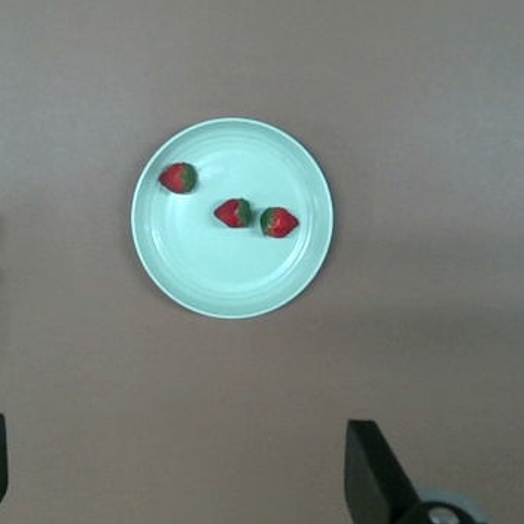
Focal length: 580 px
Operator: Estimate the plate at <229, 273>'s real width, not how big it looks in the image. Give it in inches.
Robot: 7.9 inches
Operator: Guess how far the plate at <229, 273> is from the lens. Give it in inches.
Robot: 23.5 inches
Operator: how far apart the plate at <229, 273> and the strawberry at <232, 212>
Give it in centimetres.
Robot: 6.9 centimetres
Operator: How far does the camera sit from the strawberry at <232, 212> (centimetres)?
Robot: 56.5 centimetres
